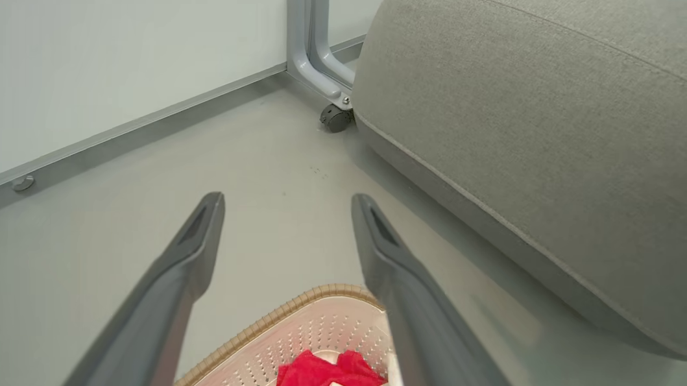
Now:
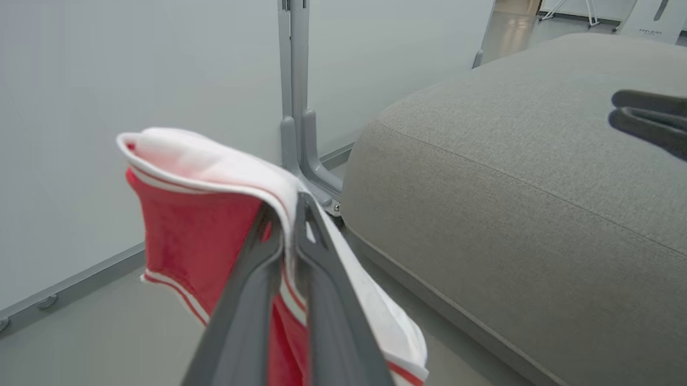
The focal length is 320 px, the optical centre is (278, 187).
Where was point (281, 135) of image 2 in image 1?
[287, 9]
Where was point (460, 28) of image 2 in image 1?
out of view
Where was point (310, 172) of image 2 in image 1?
[317, 60]
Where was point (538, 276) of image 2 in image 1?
[591, 159]
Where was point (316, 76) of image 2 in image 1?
out of view
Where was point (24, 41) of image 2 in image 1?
out of view
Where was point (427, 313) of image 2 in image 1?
[435, 213]
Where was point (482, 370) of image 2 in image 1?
[489, 272]
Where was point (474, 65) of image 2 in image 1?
out of view
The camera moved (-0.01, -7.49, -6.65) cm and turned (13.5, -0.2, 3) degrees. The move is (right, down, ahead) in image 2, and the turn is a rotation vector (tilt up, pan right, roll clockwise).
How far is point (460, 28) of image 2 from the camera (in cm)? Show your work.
In image 1: out of view, so can't triangulate
Depth ≈ 101.6 cm
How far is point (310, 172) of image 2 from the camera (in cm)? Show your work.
In image 1: (317, 60)
Lens distortion: small
With the camera's turn undone = (317, 60) rotated by (-13.5, 0.2, -3) degrees = (311, 139)
Parallax in y = 139 - 172 = -33 px
Pixels from centre = 139 - 187 = -48 px
Depth = (focal length × move down - pixels from centre × move ahead) / parallax = (320 × (-7.49) - (-48) × (-6.65)) / (-33) = (-2396.8 - 319.2) / (-33) = -2716 / (-33) = 82.3 cm
